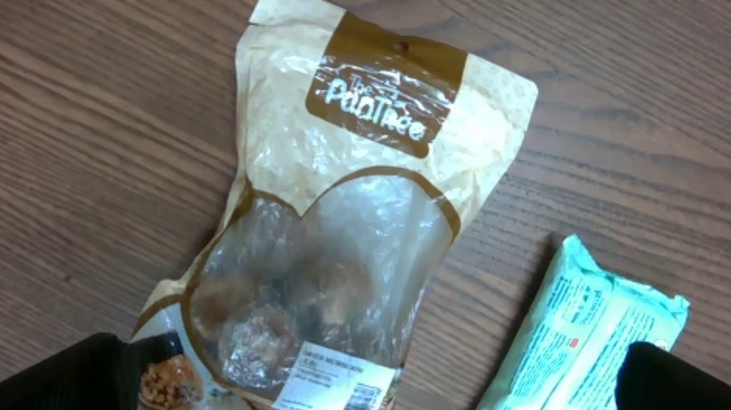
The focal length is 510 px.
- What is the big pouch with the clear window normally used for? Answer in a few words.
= Holding and storing packaged food
- What's the depth of the brown snack bag near (339, 216) in this frame, in millimeters? Number only.
= 247
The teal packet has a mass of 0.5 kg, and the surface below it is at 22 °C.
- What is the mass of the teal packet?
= The teal packet has a mass of 0.5 kg.
- please estimate depth for the spot at pixel (114, 98)
[millimeters] Number only.
= 264
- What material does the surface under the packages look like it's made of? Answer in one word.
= Wood
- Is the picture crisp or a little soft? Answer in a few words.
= A little soft and blurry
